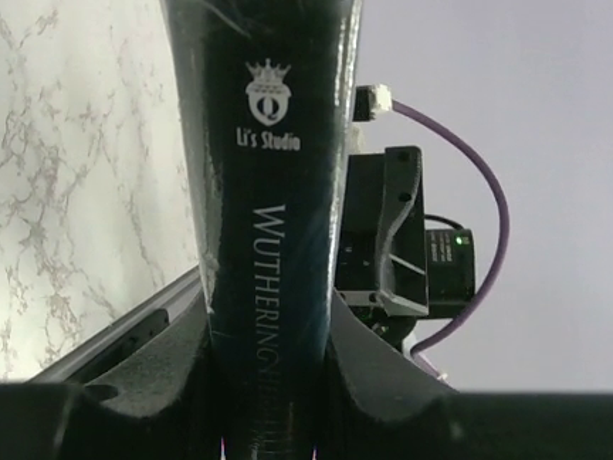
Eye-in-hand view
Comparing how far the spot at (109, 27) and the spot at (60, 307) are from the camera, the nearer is the spot at (60, 307).
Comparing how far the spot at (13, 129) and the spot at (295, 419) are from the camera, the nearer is the spot at (295, 419).
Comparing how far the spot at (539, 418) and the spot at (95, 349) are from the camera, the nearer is the spot at (539, 418).
